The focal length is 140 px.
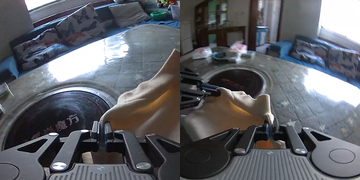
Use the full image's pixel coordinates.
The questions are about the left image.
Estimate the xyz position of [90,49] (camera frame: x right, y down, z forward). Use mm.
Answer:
(1, -148, 511)

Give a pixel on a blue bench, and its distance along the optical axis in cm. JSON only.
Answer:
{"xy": [7, 68], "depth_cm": 119.2}

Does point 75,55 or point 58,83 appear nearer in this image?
point 58,83

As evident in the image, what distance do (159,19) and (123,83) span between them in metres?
2.075

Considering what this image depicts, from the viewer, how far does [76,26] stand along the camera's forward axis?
1.811 metres

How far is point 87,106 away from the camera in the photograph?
261 mm

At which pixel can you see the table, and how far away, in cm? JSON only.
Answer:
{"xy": [120, 62], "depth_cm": 36.3}

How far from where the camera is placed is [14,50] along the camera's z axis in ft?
5.420

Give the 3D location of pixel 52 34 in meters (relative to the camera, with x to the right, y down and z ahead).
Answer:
(-0.497, -0.726, 1.766)

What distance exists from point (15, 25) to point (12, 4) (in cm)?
32.8

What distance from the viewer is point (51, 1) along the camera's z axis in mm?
2350

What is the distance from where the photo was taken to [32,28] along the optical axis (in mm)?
1813

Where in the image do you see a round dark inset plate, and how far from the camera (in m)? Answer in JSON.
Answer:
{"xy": [58, 114], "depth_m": 0.267}

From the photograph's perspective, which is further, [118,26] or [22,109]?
[118,26]

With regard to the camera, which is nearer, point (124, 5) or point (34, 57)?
point (34, 57)

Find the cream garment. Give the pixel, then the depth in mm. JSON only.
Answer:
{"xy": [178, 108], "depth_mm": 171}

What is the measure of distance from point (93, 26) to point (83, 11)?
274 mm

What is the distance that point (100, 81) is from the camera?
0.314 metres

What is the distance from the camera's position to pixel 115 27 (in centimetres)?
204.2

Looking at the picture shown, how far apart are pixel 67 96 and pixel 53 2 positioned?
2.737 m

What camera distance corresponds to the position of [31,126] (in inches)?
10.23
